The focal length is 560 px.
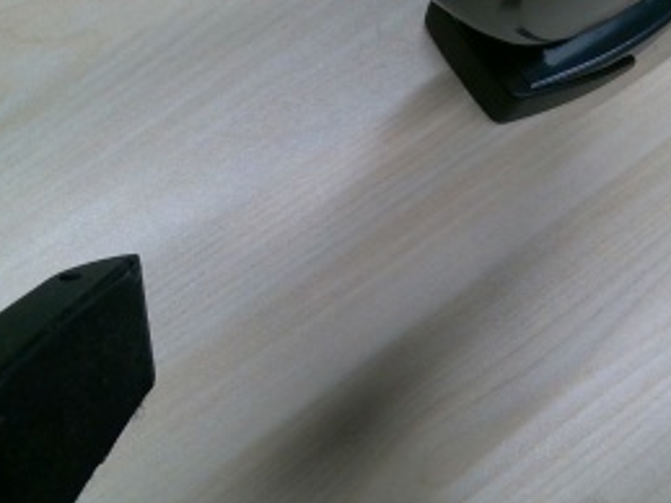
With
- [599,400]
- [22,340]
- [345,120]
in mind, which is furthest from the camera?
[345,120]

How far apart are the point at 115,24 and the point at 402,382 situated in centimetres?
13.7

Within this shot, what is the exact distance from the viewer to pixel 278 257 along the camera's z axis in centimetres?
16.0

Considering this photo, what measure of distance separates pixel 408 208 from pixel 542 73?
55 millimetres

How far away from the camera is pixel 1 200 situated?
0.539 ft

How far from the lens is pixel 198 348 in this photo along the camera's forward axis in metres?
0.153

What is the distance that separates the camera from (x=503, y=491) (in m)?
0.143

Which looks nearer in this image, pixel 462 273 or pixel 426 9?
pixel 462 273

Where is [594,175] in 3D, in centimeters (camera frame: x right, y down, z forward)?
(7.9, -2.3, 16.6)

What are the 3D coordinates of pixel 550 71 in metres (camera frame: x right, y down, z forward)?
(0.063, -0.052, 0.160)

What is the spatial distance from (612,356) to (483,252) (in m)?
0.047

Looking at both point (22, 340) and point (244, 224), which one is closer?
point (22, 340)

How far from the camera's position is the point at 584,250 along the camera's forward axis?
0.160 meters

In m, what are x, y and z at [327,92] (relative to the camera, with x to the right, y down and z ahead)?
(-0.002, -0.048, 0.173)

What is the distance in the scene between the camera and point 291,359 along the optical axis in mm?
152

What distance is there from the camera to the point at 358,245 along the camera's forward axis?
0.160 meters

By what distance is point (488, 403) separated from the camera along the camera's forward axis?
14.9 cm

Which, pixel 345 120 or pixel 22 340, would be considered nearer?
pixel 22 340

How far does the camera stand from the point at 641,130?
0.169 metres

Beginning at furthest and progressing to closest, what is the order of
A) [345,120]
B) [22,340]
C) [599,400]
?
1. [345,120]
2. [599,400]
3. [22,340]

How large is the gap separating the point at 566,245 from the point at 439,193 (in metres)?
0.040

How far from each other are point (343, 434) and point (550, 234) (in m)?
0.082
